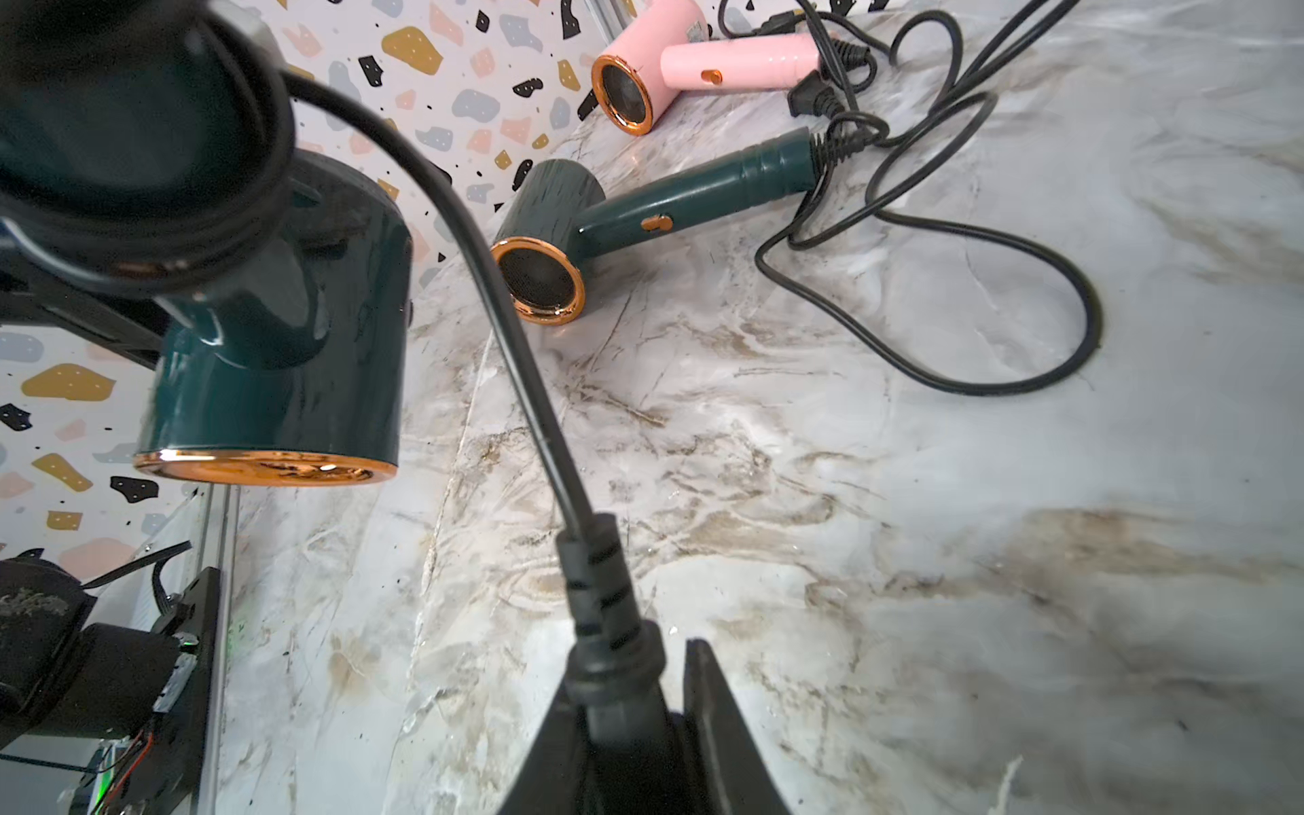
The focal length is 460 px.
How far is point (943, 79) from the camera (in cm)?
29.5
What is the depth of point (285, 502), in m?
0.432
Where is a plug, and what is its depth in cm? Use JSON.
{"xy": [812, 100], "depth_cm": 33.4}
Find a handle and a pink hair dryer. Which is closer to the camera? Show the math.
Handle: pixel (767, 171), depth ≈ 27.6 cm
Pink hair dryer: pixel (659, 60), depth ≈ 43.2 cm
Depths: 27.6 < 43.2
Closer: handle
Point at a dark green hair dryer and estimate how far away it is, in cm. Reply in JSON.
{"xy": [564, 227], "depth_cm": 32.2}
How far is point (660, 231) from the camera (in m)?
0.314
